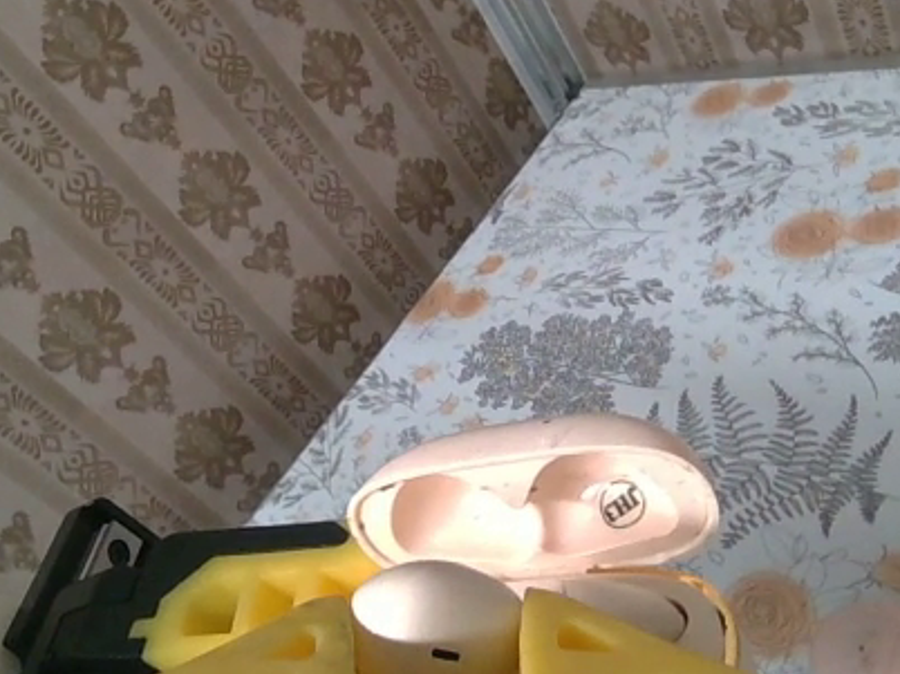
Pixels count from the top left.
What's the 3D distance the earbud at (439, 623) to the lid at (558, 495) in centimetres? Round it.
Around 5 centimetres.
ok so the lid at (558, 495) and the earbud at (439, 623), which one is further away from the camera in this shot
My answer is the lid.
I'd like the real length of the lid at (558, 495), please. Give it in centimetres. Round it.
It measures roughly 5 centimetres.
